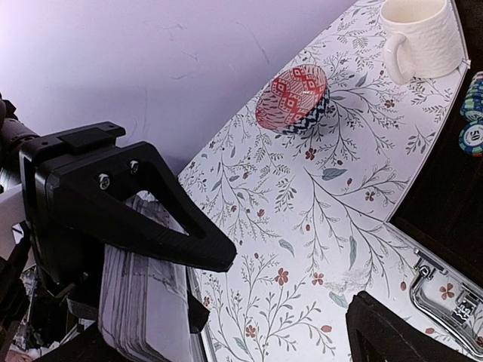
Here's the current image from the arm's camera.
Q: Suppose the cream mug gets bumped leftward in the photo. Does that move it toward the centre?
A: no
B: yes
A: B
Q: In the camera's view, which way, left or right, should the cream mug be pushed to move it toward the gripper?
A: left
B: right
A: A
